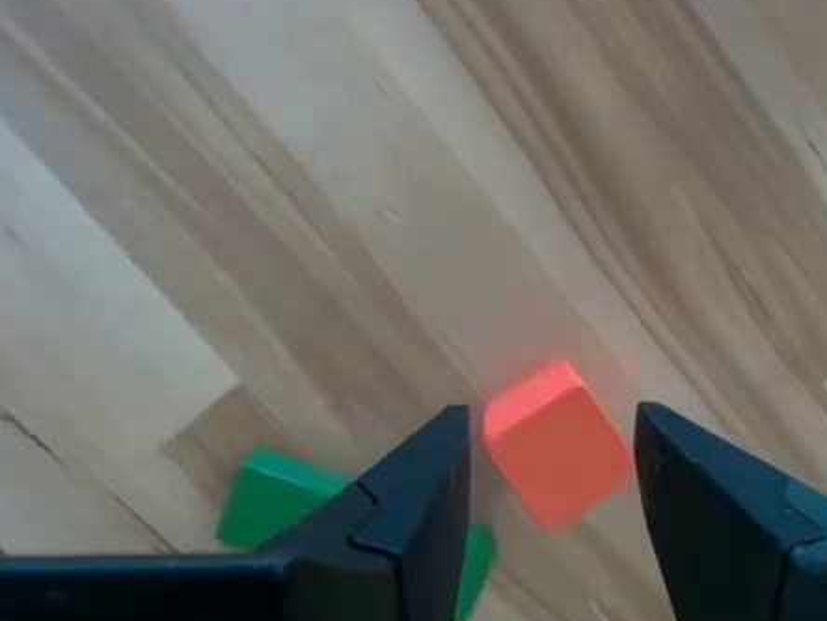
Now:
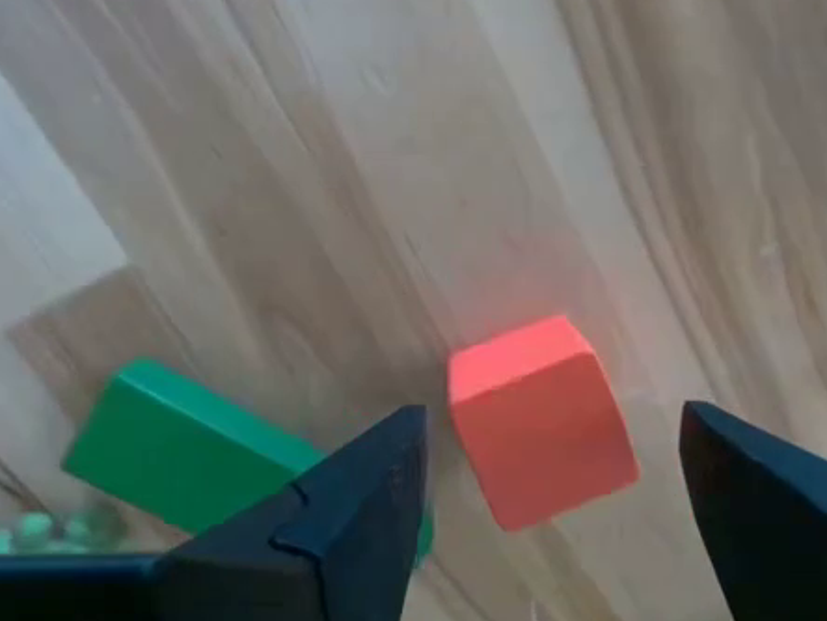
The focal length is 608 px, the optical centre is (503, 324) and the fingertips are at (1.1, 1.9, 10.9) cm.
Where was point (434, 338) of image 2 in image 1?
[471, 395]
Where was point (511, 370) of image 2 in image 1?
[526, 408]
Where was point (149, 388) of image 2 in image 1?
[268, 469]
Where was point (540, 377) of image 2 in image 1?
[547, 410]
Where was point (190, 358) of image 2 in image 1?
[293, 443]
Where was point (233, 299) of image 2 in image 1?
[317, 393]
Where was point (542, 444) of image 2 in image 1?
[557, 457]
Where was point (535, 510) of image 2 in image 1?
[567, 511]
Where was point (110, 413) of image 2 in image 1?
[243, 492]
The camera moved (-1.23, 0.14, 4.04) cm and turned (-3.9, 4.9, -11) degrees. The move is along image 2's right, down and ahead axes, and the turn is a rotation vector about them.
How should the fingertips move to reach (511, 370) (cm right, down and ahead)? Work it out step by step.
In image 1: (526, 408)
Lens distortion: small
Without the rotation = (526, 408) rotated by (3.9, -4.9, 11) degrees = (462, 364)
Shift in x = 462 − 511 = -49 px
Pixels from centre = 462 − 503 = -41 px
Depth = (focal length × move right − pixels from centre × move ahead) ÷ shift = (608 × (-1.23) − (-41) × 4.04) ÷ (-49) = (-747.84 − (-165.64)) ÷ (-49) = -582.2 ÷ (-49) = 11.9 cm
Right of the camera = (x − centre x) × depth ÷ focal length = (511 − 503) × 11.9 ÷ 608 = 0.2 cm
Down from the camera = (y − centre y) × depth ÷ focal length = (370 − 324) × 11.9 ÷ 608 = 0.9 cm
Offset = (right, down, depth) − fingertips = (0.2, 0.9, 11.9) − (1.1, 1.9, 10.9) = (-0.9, -1.0, 1.0) cm
Between the fingers? maybe
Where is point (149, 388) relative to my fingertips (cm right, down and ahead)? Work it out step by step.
In image 1: (268, 469)
Lens distortion: small
Without the rotation = (268, 469) rotated by (3.9, -4.9, 11) degrees = (189, 377)
Shift in x = 189 − 149 = 40 px
Pixels from centre = 189 − 503 = -314 px
Depth = (focal length × move right − pixels from centre × move ahead) ÷ shift = (608 × (-1.23) − (-314) × 4.04) ÷ 40 = (-747.84 − (-1268.56)) ÷ 40 = 520.72 ÷ 40 = 13.0 cm
Right of the camera = (x − centre x) × depth ÷ focal length = (149 − 503) × 13.0 ÷ 608 = -7.6 cm
Down from the camera = (y − centre y) × depth ÷ focal length = (388 − 324) × 13.0 ÷ 608 = 1.4 cm
Offset = (right, down, depth) − fingertips = (-7.6, 1.4, 13.0) − (1.1, 1.9, 10.9) = (-8.7, -0.5, 2.1) cm
Between the fingers? no
